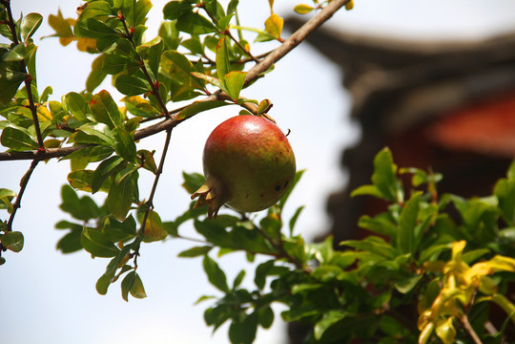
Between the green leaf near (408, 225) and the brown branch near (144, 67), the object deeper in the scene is the green leaf.
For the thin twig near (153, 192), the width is 0.3 cm.
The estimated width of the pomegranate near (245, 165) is 7.2 cm.
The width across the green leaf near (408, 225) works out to 1.8 cm.
